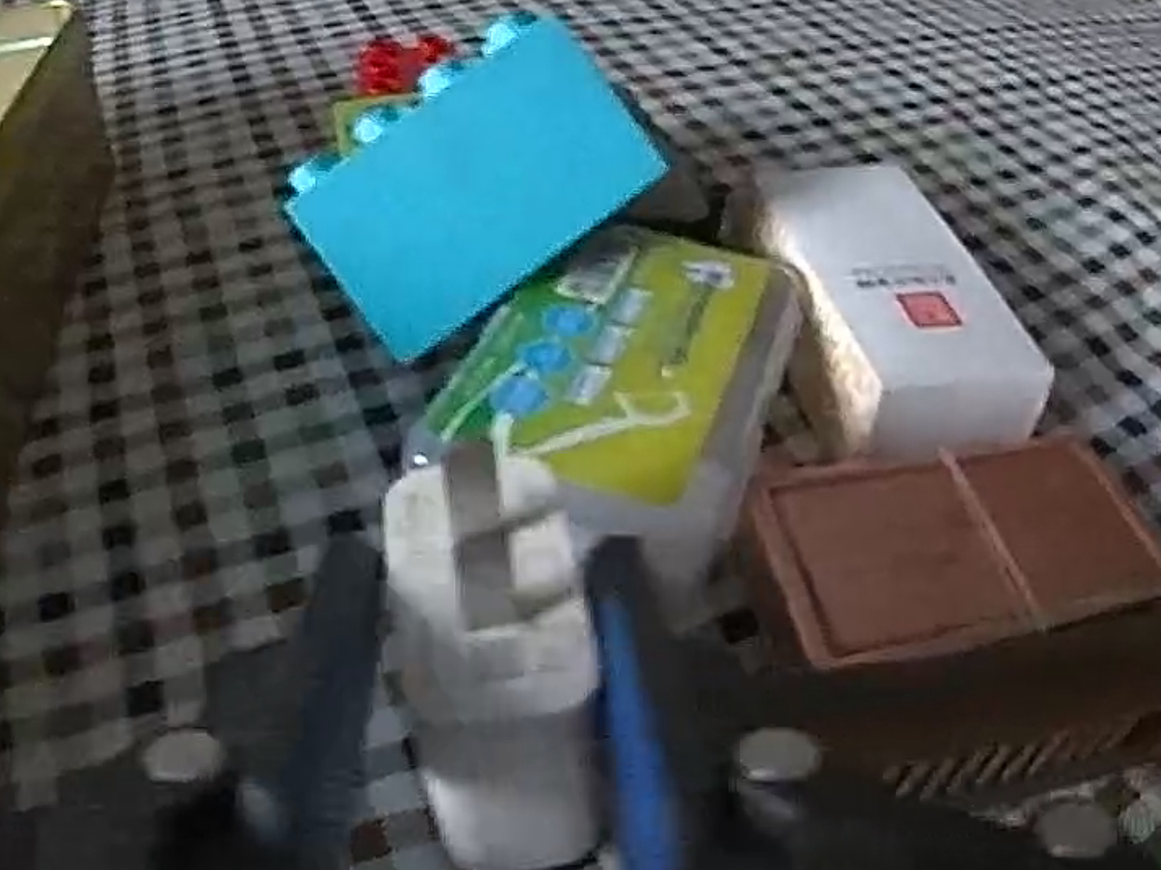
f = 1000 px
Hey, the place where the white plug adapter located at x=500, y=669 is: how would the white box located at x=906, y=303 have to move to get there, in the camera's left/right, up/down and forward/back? 8.1 cm to the left, 4.1 cm down, 7.5 cm back
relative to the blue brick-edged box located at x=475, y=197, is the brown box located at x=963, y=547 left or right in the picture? Right
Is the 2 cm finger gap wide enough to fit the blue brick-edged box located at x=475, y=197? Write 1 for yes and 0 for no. 0
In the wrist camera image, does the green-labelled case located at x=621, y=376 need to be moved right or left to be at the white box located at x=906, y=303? Right
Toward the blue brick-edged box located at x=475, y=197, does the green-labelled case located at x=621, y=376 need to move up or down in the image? Up
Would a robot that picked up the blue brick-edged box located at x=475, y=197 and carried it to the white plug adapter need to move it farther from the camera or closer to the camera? Closer
